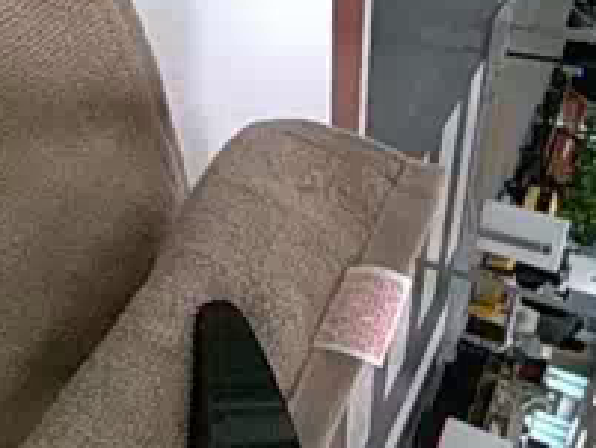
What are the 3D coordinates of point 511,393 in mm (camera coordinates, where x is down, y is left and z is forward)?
(2395, -2987, 9976)

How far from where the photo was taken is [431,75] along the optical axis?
4658 mm

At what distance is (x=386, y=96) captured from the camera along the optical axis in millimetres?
3736

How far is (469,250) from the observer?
807.6 centimetres

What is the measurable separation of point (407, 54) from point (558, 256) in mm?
4517

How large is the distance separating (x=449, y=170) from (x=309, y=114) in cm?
572.0

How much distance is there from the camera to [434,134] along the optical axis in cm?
521.1

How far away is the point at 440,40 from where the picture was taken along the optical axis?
15.234 ft

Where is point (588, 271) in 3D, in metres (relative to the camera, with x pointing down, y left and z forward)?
(0.920, -5.798, 14.182)

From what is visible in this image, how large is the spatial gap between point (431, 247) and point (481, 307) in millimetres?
3402

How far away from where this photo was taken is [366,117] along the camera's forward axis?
3.466 meters

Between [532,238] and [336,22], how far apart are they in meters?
5.600

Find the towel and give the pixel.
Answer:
[57,99]

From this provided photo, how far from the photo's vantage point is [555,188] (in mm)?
10552

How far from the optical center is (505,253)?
7729 millimetres
